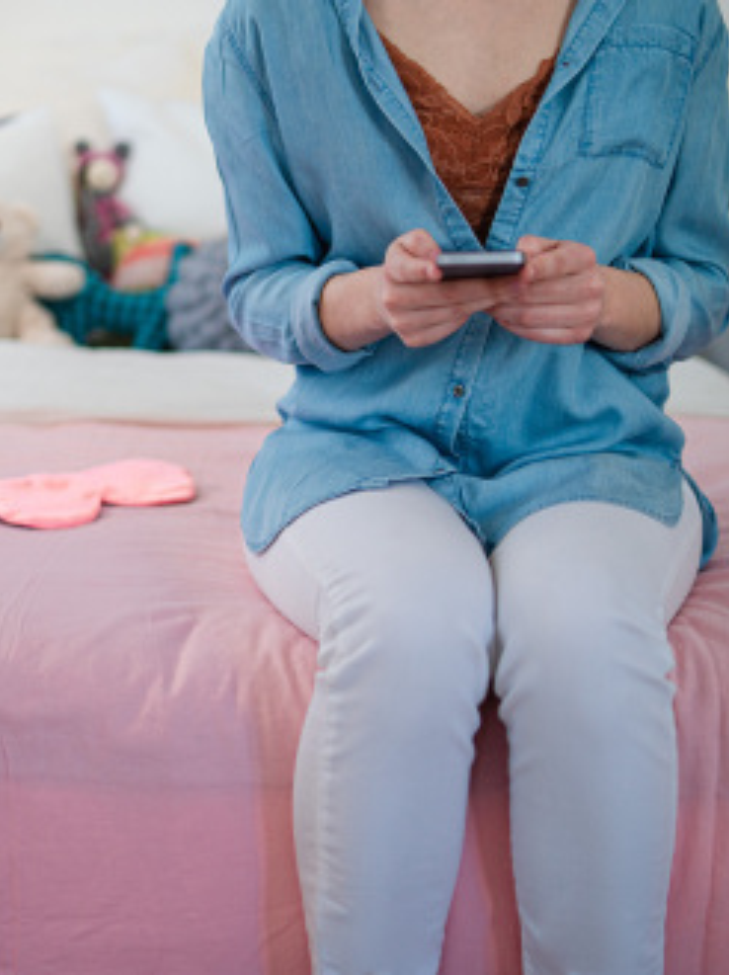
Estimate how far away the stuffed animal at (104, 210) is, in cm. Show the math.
Endpoints: (101, 149), (107, 280)
Real size ≈ 22.7 cm
Size in the image = √((107 − 101)² + (280 − 149)²) = 131 px
Focal length ≈ 1480 px
Distance from the camera = focal length × real size ÷ size in the image = 1480 × 22.7 ÷ 131 = 256.5 cm
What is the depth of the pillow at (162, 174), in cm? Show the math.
Endpoints: (101, 89), (223, 237)
Real size ≈ 33.3 cm
Size in the image = √((223 − 101)² + (237 − 89)²) = 192 px
Distance from the camera = focal length × real size ÷ size in the image = 1480 × 33.3 ÷ 192 = 256.7 cm
